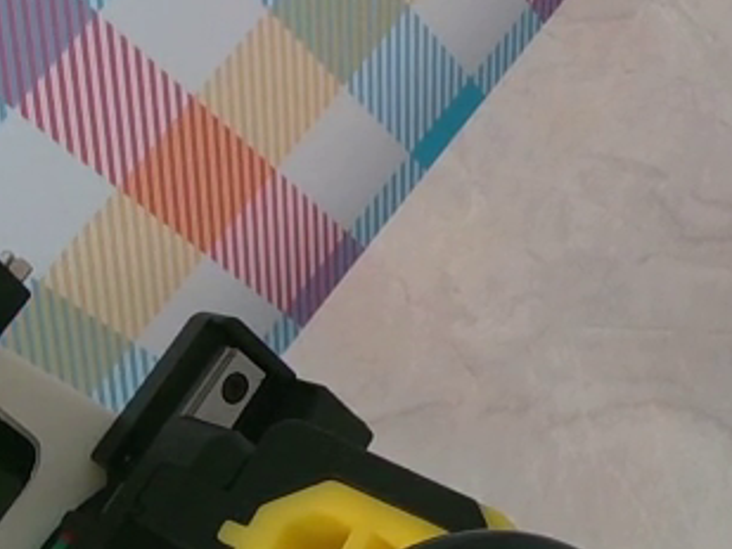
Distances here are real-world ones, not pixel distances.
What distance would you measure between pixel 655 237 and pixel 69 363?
1.453 feet

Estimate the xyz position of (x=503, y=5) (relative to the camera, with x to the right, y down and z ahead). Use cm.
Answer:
(12.2, -23.7, 81.2)

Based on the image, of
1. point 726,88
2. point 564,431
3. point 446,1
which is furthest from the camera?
point 446,1

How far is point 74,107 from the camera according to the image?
26.60 inches

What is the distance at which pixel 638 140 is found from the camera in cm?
59.7

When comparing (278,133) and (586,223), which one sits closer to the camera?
(586,223)

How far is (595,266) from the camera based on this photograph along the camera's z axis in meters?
0.56

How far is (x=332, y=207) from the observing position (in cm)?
78.9

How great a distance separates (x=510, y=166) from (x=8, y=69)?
1.142ft

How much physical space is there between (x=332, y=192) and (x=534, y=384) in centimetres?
30.9

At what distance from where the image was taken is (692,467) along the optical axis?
43.4 cm

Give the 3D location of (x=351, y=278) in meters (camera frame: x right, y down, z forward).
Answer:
(-0.010, 0.003, 0.732)

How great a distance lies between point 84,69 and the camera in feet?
2.20

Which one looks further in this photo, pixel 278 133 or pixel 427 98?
pixel 427 98

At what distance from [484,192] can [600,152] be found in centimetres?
9.8

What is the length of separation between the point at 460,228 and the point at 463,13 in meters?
0.23

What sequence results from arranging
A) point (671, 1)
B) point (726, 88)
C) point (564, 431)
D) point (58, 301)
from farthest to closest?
point (58, 301) > point (671, 1) > point (726, 88) > point (564, 431)

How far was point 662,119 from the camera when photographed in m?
0.59

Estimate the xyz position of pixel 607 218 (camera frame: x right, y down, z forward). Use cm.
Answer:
(15.2, -3.5, 57.4)

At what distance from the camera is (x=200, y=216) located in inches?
29.09

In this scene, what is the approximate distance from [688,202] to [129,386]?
453 mm

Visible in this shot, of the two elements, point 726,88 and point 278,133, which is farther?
point 278,133

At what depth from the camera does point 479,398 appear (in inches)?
22.06
